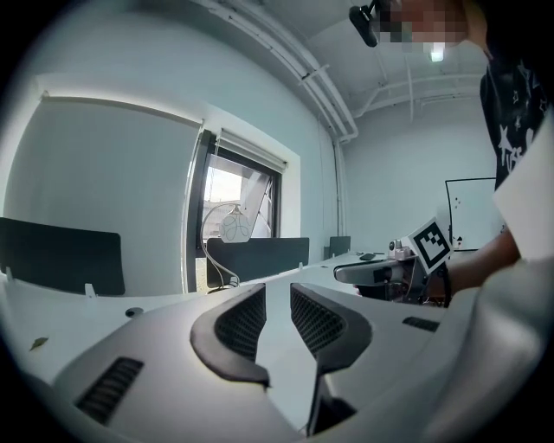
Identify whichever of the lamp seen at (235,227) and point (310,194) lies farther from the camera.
I think point (310,194).
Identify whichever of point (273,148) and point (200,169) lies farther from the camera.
I think point (273,148).
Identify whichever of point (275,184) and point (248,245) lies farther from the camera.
I think point (275,184).
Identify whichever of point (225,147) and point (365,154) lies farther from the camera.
I think point (365,154).
